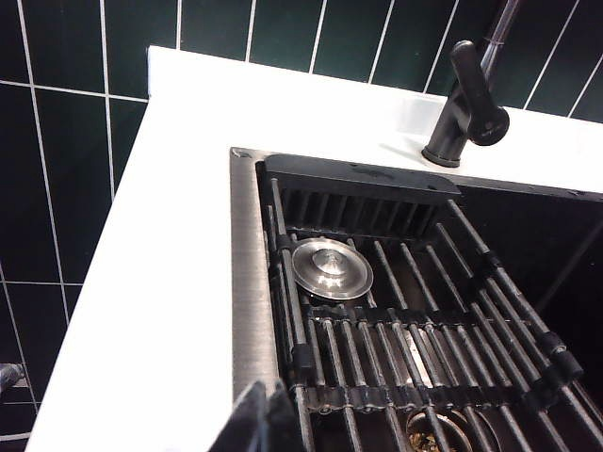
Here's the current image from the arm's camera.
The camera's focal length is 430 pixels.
pixel column 445, row 76/pixel column 131, row 250 farther from lens ... pixel column 445, row 76
pixel column 358, row 270/pixel column 238, row 214 farther from lens ... pixel column 358, row 270
pixel column 326, row 359/pixel column 581, row 31 farther from lens ... pixel column 581, row 31
depth at pixel column 410, row 293 ... 43.6 cm
Euclidean distance pixel column 131, row 250 to pixel column 581, row 31 ... 60.1 cm
